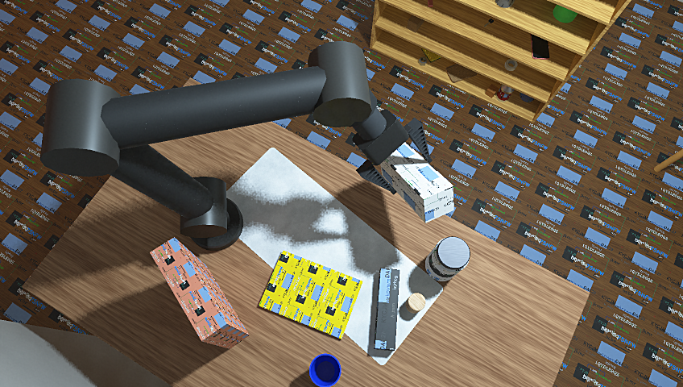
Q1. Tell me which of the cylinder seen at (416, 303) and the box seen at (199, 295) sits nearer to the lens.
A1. box

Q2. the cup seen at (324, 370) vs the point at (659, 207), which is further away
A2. point at (659, 207)

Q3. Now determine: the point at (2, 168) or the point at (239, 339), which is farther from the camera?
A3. point at (2, 168)

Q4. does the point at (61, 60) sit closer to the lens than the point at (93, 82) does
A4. no

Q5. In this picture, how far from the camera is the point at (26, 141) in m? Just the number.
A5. 2.32

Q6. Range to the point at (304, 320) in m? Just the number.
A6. 1.22

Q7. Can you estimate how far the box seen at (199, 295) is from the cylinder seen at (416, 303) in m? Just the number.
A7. 0.51

